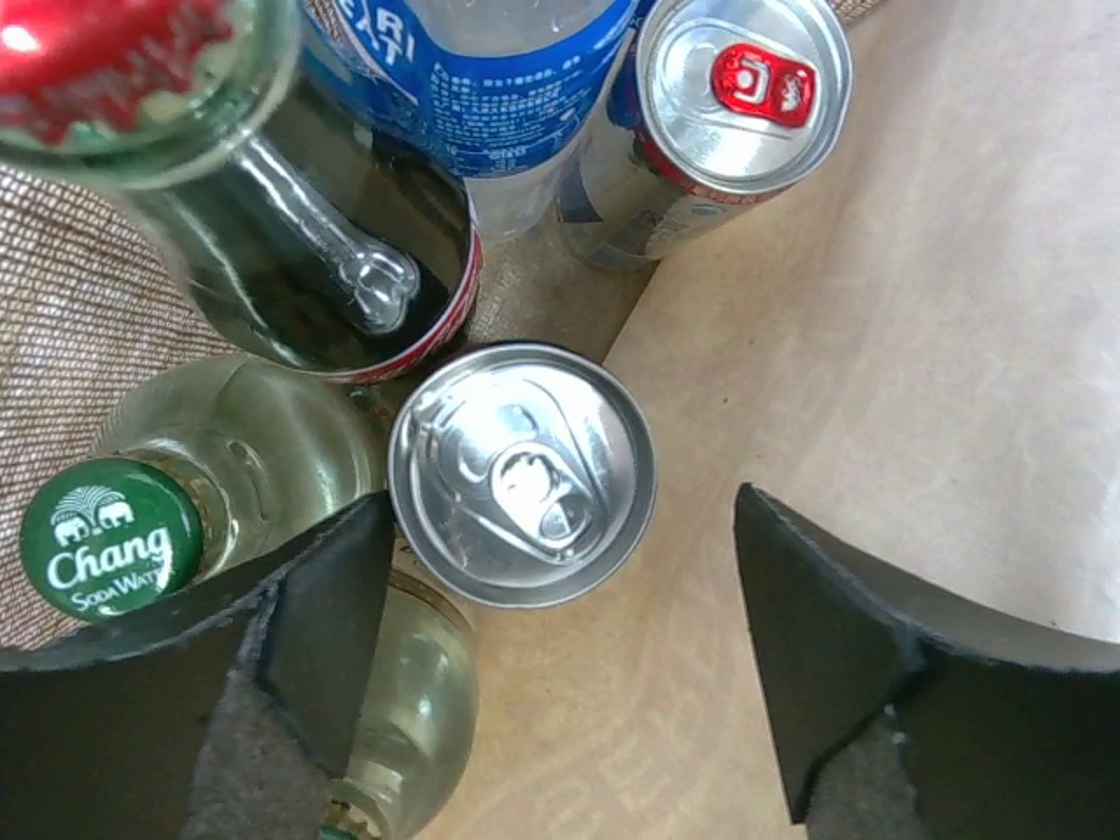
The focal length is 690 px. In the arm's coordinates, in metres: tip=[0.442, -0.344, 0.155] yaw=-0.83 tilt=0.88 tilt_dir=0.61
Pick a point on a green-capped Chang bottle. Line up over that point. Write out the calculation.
Green-capped Chang bottle: pixel (109, 536)
Where the gripper would land: (562, 508)
Error right in the image ≈ -0.076 m
Error up in the image ≈ 0.002 m
Image right, in the arm's axes = (cos(yaw), sin(yaw)) = (cos(-0.83), sin(-0.83)) = (0.675, -0.738)
Image up, in the arm's axes = (-sin(yaw), cos(yaw)) = (0.738, 0.675)
Move = error right × image right + error up × image up = -0.076 × (0.675, -0.738) + 0.002 × (0.738, 0.675) = (-0.050, 0.057) m
Target = tip + move = (0.442, -0.344) + (-0.050, 0.057) = (0.392, -0.287) m
Length of the move = √((-0.050)² + 0.057²) = 0.076 m
Lined up already (within 0.02 m)? 0.076 ≥ 0.02, so no
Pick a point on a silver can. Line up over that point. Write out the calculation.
Silver can: pixel (524, 471)
Where the gripper would land: (562, 508)
Error right in the image ≈ -0.010 m
Error up in the image ≈ 0.009 m
Image right, in the arm's axes = (cos(yaw), sin(yaw)) = (cos(-0.83), sin(-0.83)) = (0.675, -0.738)
Image up, in the arm's axes = (-sin(yaw), cos(yaw)) = (0.738, 0.675)
Move = error right × image right + error up × image up = -0.010 × (0.675, -0.738) + 0.009 × (0.738, 0.675) = (0.000, 0.013) m
Target = tip + move = (0.442, -0.344) + (0.000, 0.013) = (0.442, -0.331) m
Length of the move = √(0.000² + 0.013²) = 0.013 m
Lined up already (within 0.02 m)? 0.013 < 0.02, so yes
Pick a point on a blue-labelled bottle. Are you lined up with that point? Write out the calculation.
Blue-labelled bottle: pixel (473, 72)
Where the gripper would land: (562, 508)
Error right in the image ≈ -0.019 m
Error up in the image ≈ 0.081 m
Image right, in the arm's axes = (cos(yaw), sin(yaw)) = (cos(-0.83), sin(-0.83)) = (0.675, -0.738)
Image up, in the arm's axes = (-sin(yaw), cos(yaw)) = (0.738, 0.675)
Move = error right × image right + error up × image up = -0.019 × (0.675, -0.738) + 0.081 × (0.738, 0.675) = (0.047, 0.069) m
Target = tip + move = (0.442, -0.344) + (0.047, 0.069) = (0.489, -0.275) m
Length of the move = √(0.047² + 0.069²) = 0.083 m
Lined up (within 0.02 m)? 0.083 ≥ 0.02, so no
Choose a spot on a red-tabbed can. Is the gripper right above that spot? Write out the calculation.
Red-tabbed can: pixel (734, 97)
Where the gripper would land: (562, 508)
Error right in the image ≈ 0.039 m
Error up in the image ≈ 0.092 m
Image right, in the arm's axes = (cos(yaw), sin(yaw)) = (cos(-0.83), sin(-0.83)) = (0.675, -0.738)
Image up, in the arm's axes = (-sin(yaw), cos(yaw)) = (0.738, 0.675)
Move = error right × image right + error up × image up = 0.039 × (0.675, -0.738) + 0.092 × (0.738, 0.675) = (0.094, 0.033) m
Target = tip + move = (0.442, -0.344) + (0.094, 0.033) = (0.536, -0.311) m
Length of the move = √(0.094² + 0.033²) = 0.100 m
Lined up (within 0.02 m)? 0.100 ≥ 0.02, so no
